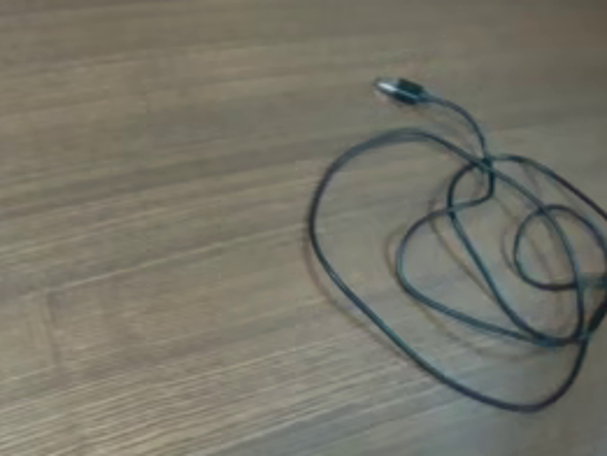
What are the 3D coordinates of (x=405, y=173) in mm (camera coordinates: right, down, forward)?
(66, -36, 509)

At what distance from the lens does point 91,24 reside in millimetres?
471

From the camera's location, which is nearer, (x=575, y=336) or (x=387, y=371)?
(x=387, y=371)

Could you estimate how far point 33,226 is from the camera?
39.6 cm

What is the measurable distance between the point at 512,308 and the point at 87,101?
0.294 m

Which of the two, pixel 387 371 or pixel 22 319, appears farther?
pixel 387 371

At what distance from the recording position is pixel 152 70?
1.548 ft

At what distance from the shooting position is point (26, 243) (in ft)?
1.277

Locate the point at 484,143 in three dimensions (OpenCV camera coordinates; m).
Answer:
(0.126, -0.060, 0.549)

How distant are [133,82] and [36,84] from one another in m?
0.060

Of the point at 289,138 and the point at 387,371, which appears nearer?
the point at 387,371

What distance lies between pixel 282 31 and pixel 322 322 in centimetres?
21.3

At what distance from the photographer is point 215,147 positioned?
0.463 metres

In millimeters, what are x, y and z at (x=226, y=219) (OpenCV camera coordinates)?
(-46, -5, 442)

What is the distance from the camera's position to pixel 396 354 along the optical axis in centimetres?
44.3

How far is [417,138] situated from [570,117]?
0.143m

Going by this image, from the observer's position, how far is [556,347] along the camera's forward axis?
19.23 inches

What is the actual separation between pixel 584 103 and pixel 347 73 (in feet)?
0.662

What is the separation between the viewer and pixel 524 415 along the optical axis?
1.498 ft

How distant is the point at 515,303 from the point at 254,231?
175 mm

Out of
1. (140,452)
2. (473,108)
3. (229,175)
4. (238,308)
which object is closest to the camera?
(140,452)

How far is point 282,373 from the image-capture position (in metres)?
0.411

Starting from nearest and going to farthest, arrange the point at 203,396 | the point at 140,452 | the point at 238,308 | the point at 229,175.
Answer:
the point at 140,452 < the point at 203,396 < the point at 238,308 < the point at 229,175
